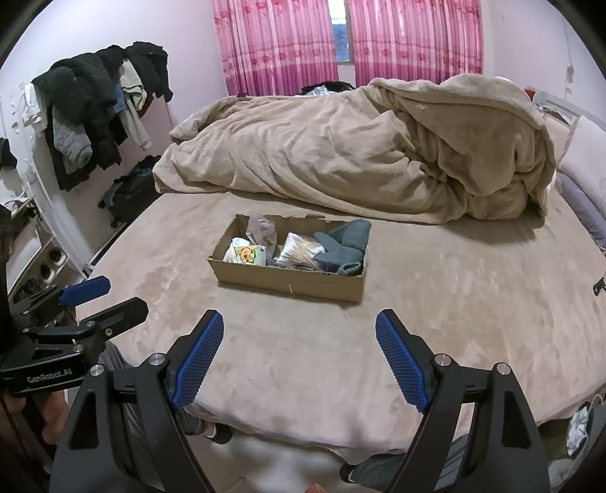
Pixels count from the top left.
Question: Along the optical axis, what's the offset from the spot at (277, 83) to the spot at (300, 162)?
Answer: -173.5 cm

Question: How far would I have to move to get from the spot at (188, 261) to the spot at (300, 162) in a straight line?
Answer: 33.6 cm

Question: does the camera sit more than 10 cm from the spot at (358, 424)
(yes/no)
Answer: yes

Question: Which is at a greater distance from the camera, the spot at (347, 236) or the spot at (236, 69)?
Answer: the spot at (236, 69)

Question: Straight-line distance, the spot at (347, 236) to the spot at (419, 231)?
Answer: 22.4 cm

